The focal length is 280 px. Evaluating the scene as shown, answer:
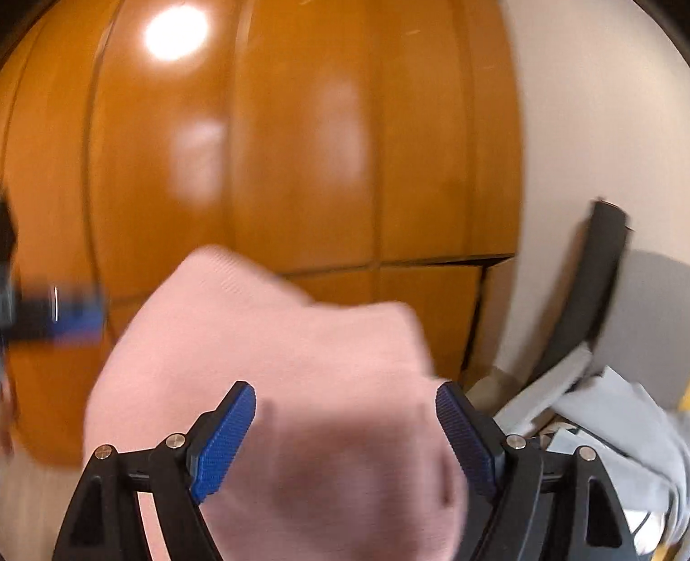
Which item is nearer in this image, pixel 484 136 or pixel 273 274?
pixel 273 274

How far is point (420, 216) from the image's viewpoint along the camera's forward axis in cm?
77.5

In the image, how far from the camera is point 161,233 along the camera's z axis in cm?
51.2

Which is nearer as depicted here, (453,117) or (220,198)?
(220,198)

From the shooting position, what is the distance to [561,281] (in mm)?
822

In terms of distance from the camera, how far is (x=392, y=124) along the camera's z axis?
25.89 inches

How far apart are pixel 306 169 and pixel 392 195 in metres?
0.244

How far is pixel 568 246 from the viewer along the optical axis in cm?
77.9

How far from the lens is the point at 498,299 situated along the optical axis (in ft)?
3.420

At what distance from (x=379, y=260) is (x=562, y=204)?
0.744 metres

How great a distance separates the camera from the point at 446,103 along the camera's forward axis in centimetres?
69.8

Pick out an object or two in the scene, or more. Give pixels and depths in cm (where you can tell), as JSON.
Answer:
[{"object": "grey chair", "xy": [654, 315]}, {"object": "orange wooden wardrobe", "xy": [306, 148], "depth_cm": 59.5}]

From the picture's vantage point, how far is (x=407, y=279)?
2.685 feet

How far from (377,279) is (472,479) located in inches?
28.29

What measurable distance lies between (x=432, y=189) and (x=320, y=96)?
41.1cm

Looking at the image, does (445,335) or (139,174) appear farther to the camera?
(445,335)

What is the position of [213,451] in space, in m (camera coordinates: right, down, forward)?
(-0.040, 0.050, 0.065)

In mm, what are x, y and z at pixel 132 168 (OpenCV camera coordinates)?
(-461, -257, 438)
